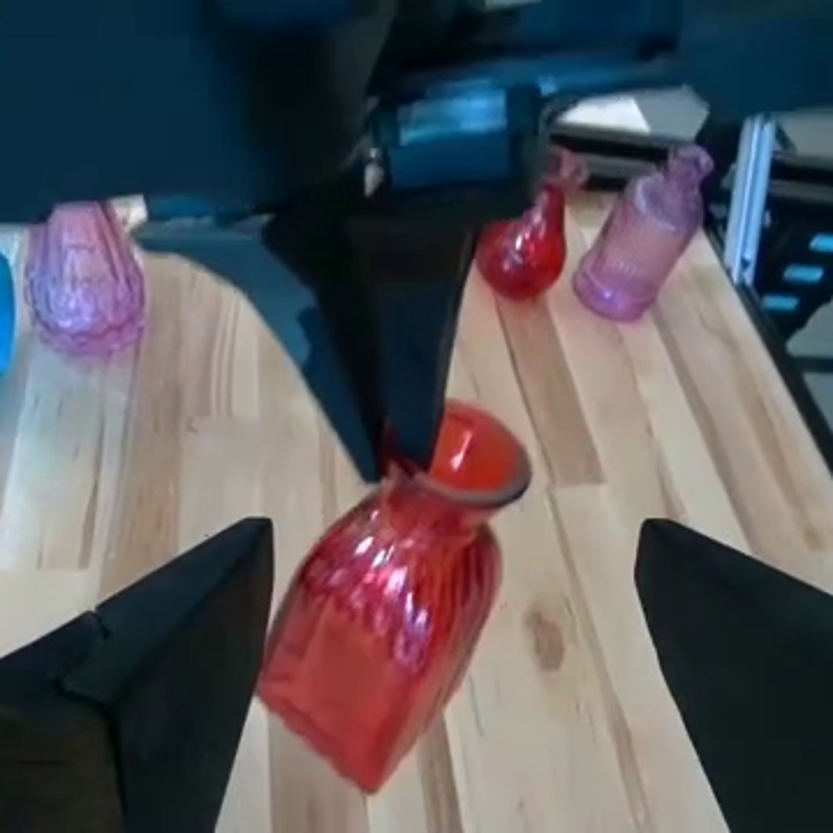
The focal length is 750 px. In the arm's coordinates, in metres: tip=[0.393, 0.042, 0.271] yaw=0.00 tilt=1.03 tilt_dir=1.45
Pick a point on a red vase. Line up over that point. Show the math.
Red vase: at (385, 609)
Where the gripper would land: (353, 771)
Gap right in the image ≈ 0.001 m
Gap up in the image ≈ 0.027 m
Image right, in the arm's axes = (cos(yaw), sin(yaw)) = (cos(0.00), sin(0.00)) = (1.000, 0.000)
Image up, in the arm's axes = (-sin(yaw), cos(yaw)) = (0.000, 1.000)
Move = gap right × image right + gap up × image up = 0.001 × (1.000, 0.000) + 0.027 × (0.000, 1.000) = (0.001, 0.027) m
Goal = tip + move = (0.393, 0.042) + (0.001, 0.027) = (0.394, 0.069) m
Length of the move = √(0.001² + 0.027²) = 0.027 m
Lined up already (within 0.02 m)? 0.027 ≥ 0.02, so no
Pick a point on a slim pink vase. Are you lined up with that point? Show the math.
Slim pink vase: at (86, 281)
Where the gripper would land: (353, 771)
Gap right in the image ≈ -0.151 m
Gap up in the image ≈ 0.276 m
Image right, in the arm's axes = (cos(yaw), sin(yaw)) = (cos(0.00), sin(0.00)) = (1.000, 0.000)
Image up, in the arm's axes = (-sin(yaw), cos(yaw)) = (0.000, 1.000)
Move = gap right × image right + gap up × image up = -0.151 × (1.000, 0.000) + 0.276 × (0.000, 1.000) = (-0.151, 0.276) m
Goal = tip + move = (0.393, 0.042) + (-0.151, 0.276) = (0.242, 0.318) m
Length of the move = √((-0.151)² + 0.276²) = 0.315 m
Lined up (within 0.02 m)? 0.315 ≥ 0.02, so no
